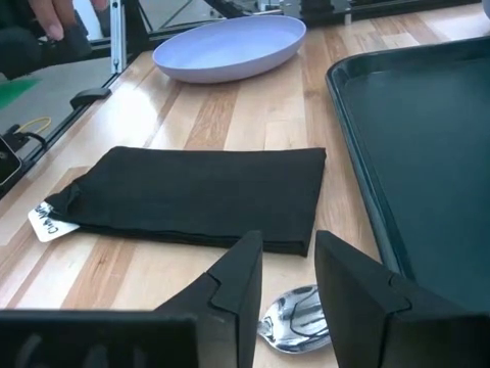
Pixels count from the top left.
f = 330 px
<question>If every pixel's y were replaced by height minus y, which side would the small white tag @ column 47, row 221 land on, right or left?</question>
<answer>Left</answer>
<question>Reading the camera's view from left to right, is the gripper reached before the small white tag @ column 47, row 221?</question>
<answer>No</answer>
